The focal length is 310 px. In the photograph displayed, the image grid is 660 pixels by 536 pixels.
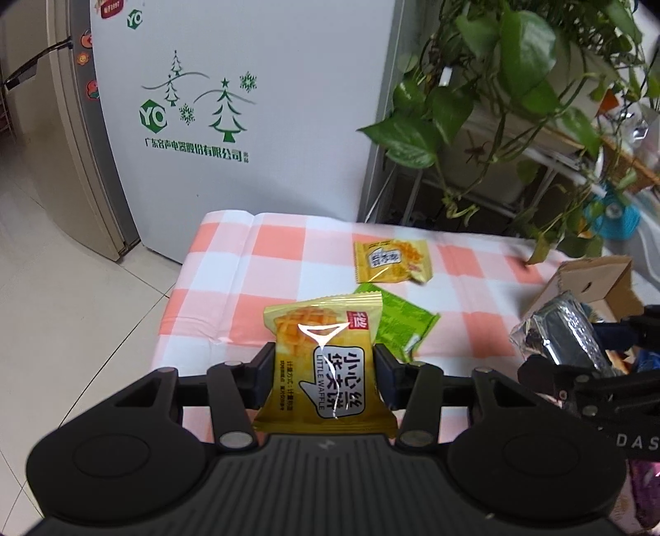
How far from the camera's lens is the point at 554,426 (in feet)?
0.17

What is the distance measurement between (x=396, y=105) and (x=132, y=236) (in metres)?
0.70

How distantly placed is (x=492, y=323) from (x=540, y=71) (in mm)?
252

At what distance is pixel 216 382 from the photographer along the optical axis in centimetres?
8.6

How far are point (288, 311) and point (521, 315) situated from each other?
11.31 inches

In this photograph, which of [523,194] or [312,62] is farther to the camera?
[523,194]

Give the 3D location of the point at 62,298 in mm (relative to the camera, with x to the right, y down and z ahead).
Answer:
(-680, 56, 573)

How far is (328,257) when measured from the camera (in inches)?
13.31

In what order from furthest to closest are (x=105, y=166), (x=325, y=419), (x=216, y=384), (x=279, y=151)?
(x=105, y=166), (x=279, y=151), (x=325, y=419), (x=216, y=384)

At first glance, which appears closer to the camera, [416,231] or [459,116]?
[459,116]

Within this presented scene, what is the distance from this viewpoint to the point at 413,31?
28.1 centimetres

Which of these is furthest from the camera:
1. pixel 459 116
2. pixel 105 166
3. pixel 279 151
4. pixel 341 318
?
pixel 105 166

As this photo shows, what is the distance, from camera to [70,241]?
69.9 cm

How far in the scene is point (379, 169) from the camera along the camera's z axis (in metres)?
0.41

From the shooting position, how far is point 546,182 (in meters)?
0.45

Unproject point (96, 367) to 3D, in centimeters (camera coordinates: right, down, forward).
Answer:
(-47.4, 18.8, 48.3)

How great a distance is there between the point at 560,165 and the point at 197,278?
0.42m

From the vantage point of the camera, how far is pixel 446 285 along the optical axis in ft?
1.07

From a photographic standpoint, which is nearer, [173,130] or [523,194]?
[173,130]

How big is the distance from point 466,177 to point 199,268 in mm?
533

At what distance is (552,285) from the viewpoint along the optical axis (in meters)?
0.25

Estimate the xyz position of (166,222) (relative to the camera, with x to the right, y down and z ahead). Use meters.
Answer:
(-0.329, -0.111, 0.563)

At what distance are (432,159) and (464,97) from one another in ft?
0.32
